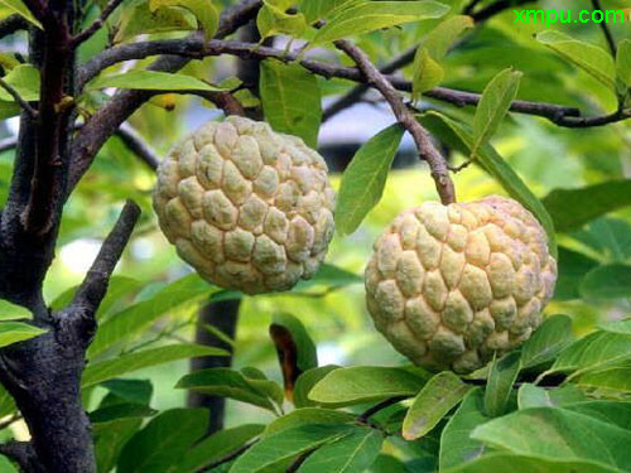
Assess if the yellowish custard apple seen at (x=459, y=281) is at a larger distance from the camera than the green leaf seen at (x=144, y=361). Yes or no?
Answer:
no
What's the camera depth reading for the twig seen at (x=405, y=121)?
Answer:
about 83.0 cm
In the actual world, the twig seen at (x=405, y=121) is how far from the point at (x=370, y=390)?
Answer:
about 12.6 cm
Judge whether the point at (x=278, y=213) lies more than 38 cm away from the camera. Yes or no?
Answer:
yes
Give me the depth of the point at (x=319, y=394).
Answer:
about 78.9 cm
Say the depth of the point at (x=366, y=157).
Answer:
about 85.7 cm
